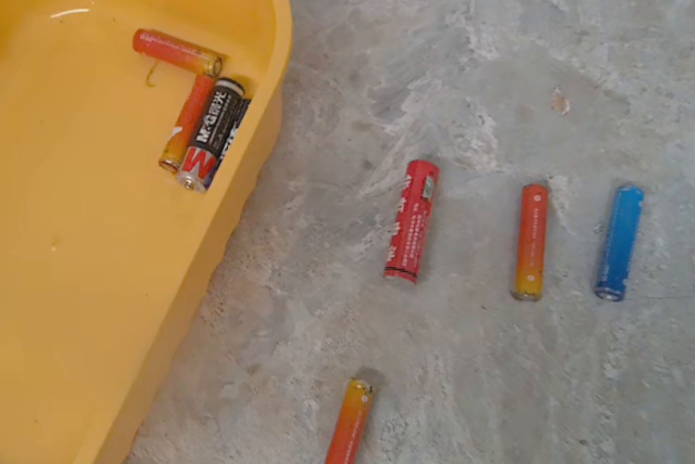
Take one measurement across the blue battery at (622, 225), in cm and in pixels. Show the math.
True size ≈ 4.5 cm
Edge pixels: (608, 299), (631, 185)
Size in the image = √((631 - 608)² + (299 - 185)²) = 116 px
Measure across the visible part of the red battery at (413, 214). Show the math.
True size ≈ 4.7 cm
Edge pixels: (400, 277), (426, 160)
Size in the image = √((426 - 400)² + (277 - 160)²) = 120 px
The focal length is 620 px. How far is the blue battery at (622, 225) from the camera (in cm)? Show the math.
Distance from the camera = focal length × true size / size in the image = 620 × 4.5 / 116 = 24.1 cm
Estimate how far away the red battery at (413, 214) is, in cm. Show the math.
Distance from the camera = focal length × true size / size in the image = 620 × 4.7 / 120 = 24.3 cm
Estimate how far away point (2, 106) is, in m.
0.30
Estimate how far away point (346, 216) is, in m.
0.27
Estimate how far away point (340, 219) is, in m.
0.27
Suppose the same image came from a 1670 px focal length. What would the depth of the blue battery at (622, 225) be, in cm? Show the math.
Distance from the camera = focal length × true size / size in the image = 1670 × 4.5 / 116 = 64.8 cm
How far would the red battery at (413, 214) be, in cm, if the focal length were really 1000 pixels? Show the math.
Distance from the camera = focal length × true size / size in the image = 1000 × 4.7 / 120 = 39.2 cm
